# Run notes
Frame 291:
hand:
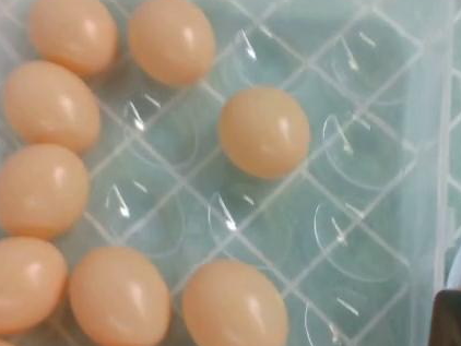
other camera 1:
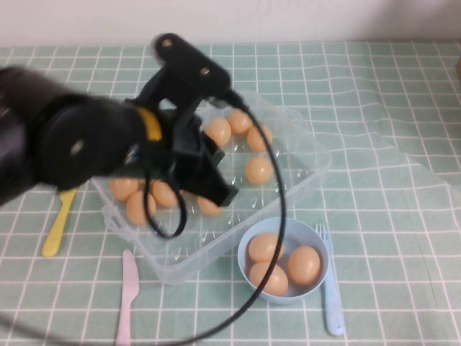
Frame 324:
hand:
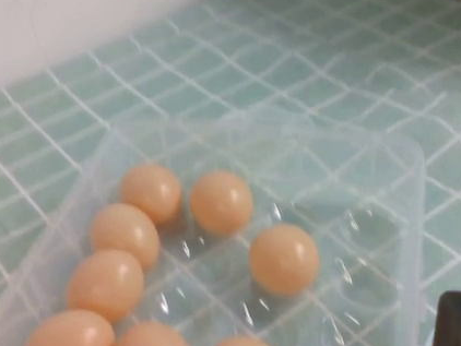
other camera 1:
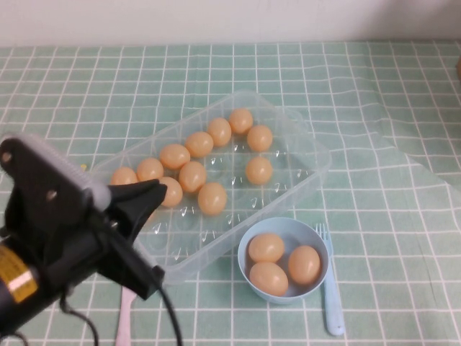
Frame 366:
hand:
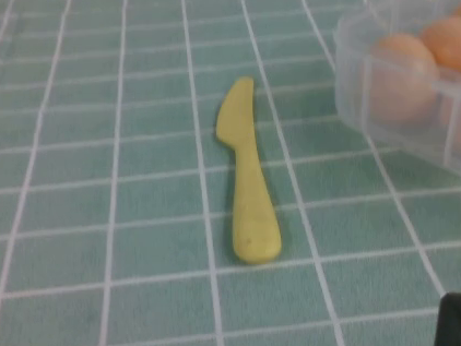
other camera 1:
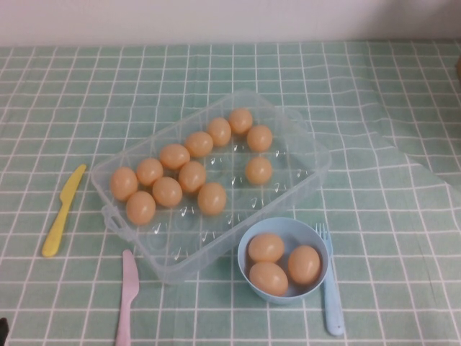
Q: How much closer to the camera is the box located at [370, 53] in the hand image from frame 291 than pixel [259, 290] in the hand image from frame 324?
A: 6.1 cm.
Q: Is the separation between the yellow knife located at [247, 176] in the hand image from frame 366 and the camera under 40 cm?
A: Yes.
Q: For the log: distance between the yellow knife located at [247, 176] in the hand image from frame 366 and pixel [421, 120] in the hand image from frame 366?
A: 9.0 cm.
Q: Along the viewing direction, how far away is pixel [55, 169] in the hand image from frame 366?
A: 37.3 cm.
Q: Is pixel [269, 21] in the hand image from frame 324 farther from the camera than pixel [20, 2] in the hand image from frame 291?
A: Yes.
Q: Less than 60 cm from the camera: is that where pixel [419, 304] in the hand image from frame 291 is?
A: Yes.
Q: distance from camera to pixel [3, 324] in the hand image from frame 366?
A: 28.3 cm.
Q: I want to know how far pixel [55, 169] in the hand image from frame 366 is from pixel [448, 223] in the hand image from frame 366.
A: 21.0 cm.
